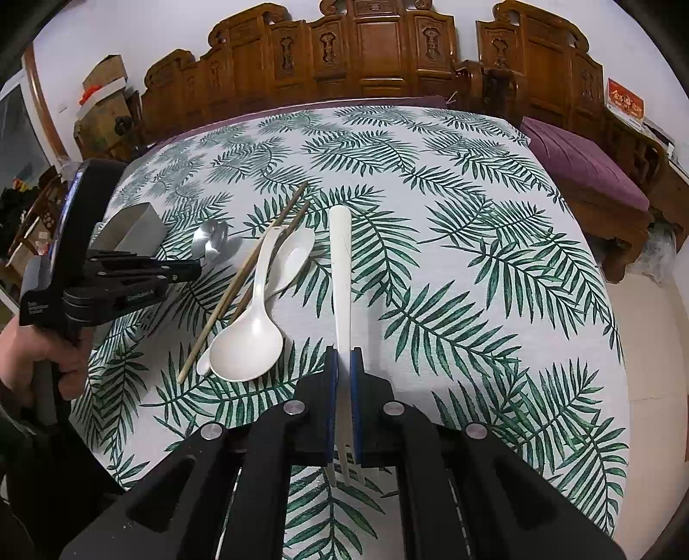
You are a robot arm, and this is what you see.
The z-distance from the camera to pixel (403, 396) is 160 millimetres.
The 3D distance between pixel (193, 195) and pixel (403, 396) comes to 433 millimetres.
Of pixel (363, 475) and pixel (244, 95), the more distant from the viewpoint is pixel (244, 95).
